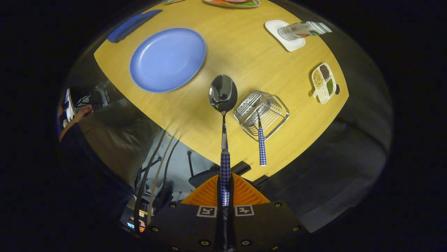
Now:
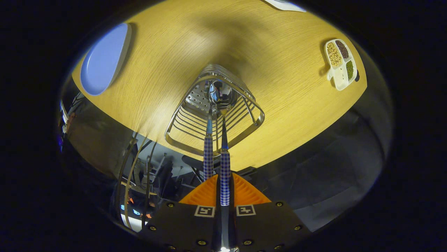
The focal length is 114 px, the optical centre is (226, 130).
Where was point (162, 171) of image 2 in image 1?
[161, 194]
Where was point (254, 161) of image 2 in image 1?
[268, 169]
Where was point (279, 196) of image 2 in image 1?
[289, 206]
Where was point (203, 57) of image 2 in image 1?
[248, 85]
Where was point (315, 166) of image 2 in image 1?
[316, 173]
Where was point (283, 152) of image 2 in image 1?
[289, 159]
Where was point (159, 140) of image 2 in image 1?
[196, 145]
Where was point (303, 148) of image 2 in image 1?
[302, 160]
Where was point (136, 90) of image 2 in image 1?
[195, 97]
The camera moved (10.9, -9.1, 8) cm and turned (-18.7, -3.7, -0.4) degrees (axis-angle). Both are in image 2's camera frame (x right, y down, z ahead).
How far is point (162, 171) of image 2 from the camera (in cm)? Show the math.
Same point in image 1: (161, 194)
Lens distortion: too large to triangulate
Depth ~ 123.2 cm
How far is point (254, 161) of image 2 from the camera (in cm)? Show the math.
Same point in image 1: (268, 169)
Lens distortion: too large to triangulate
Depth ~ 41.2 cm
